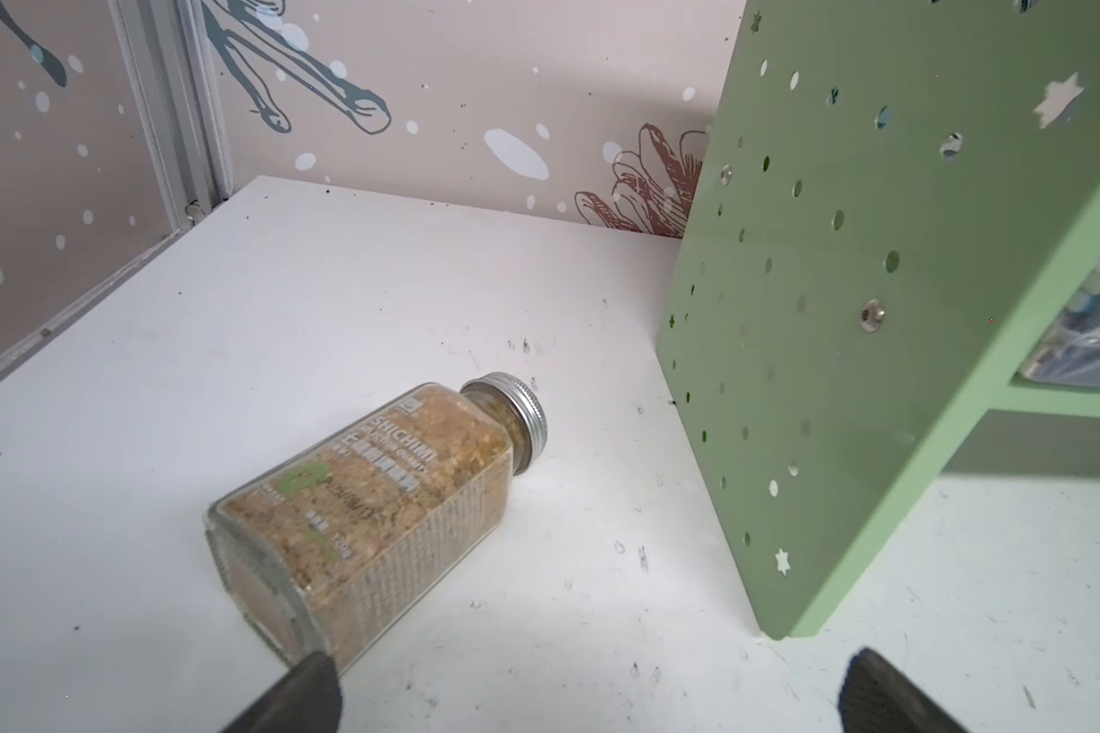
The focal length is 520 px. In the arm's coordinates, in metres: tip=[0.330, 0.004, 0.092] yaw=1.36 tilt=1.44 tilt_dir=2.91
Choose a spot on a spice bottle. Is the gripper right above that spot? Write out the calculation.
Spice bottle: pixel (375, 504)
Where the gripper would land: below the picture
Gap right in the picture ≈ -0.058 m
Gap up in the picture ≈ 0.060 m
Picture right, in the arm's axes = (cos(yaw), sin(yaw)) = (cos(1.36), sin(1.36)) = (0.209, 0.978)
Picture up, in the arm's axes = (-sin(yaw), cos(yaw)) = (-0.978, 0.209)
Move = gap right · picture right + gap up · picture up = -0.058 · (0.209, 0.978) + 0.060 · (-0.978, 0.209) = (-0.071, -0.044) m
Goal = tip + move = (0.330, 0.004) + (-0.071, -0.044) = (0.259, -0.040) m
Distance to move = √((-0.071)² + (-0.044)²) = 0.084 m
Lined up (within 0.02 m)? 0.084 ≥ 0.02, so no
